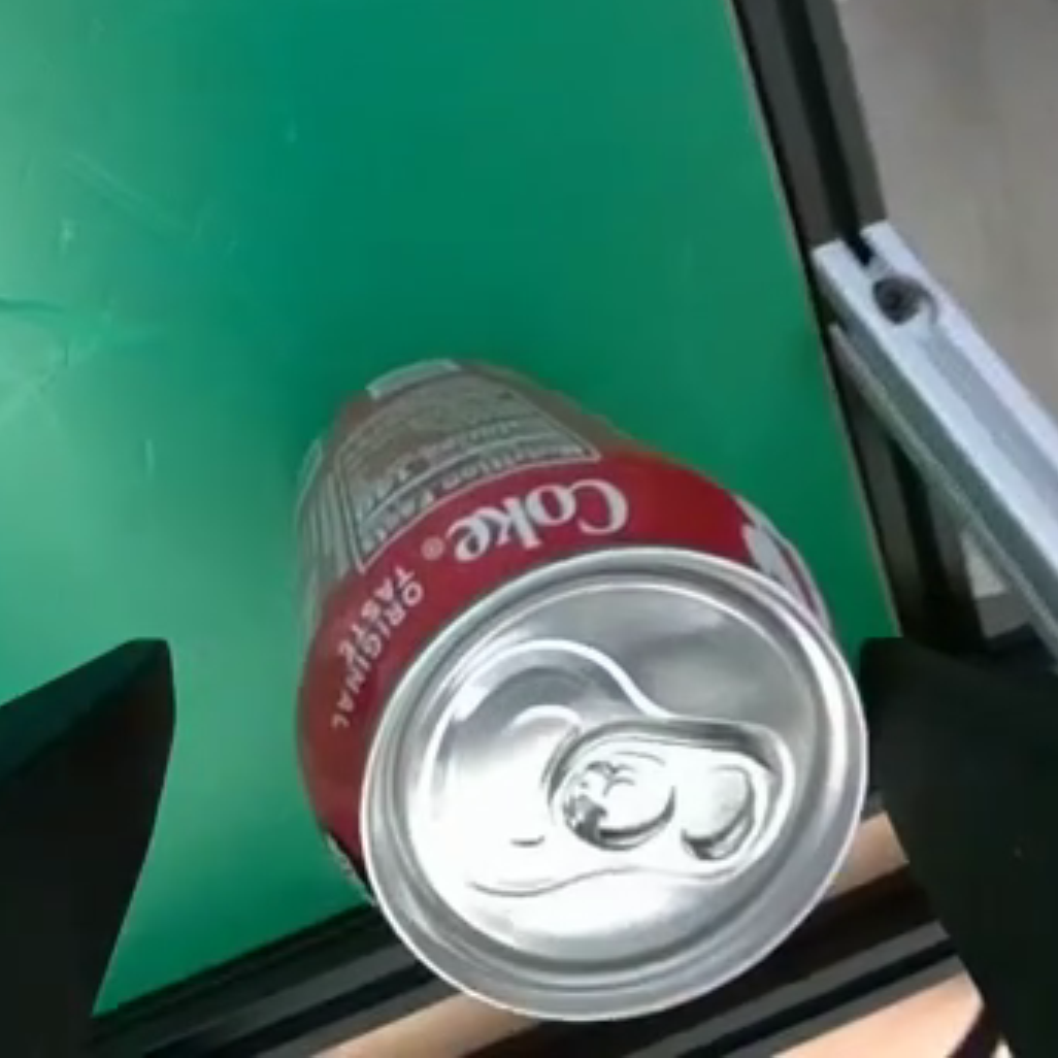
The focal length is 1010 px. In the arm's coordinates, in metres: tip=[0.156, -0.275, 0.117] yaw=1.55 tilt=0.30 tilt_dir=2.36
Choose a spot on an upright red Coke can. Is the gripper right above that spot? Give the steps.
Upright red Coke can: at (570, 753)
Going straight down, the gripper lands at: (517, 689)
Gap right in the image: about -0.002 m
Gap up in the image: about 0.001 m
Image right, in the arm's axes = (cos(yaw), sin(yaw)) = (cos(1.55), sin(1.55)) = (0.021, 1.000)
Image up, in the arm's axes = (-sin(yaw), cos(yaw)) = (-1.000, 0.021)
Move = gap right * image right + gap up * image up = -0.002 * (0.021, 1.000) + 0.001 * (-1.000, 0.021) = (-0.001, -0.002) m
Goal = tip + move = (0.156, -0.275) + (-0.001, -0.002) = (0.155, -0.277) m
Distance to move = sqrt((-0.001)^2 + (-0.002)^2) = 0.002 m
Lined up (within 0.02 m)? 0.002 < 0.02, so yes
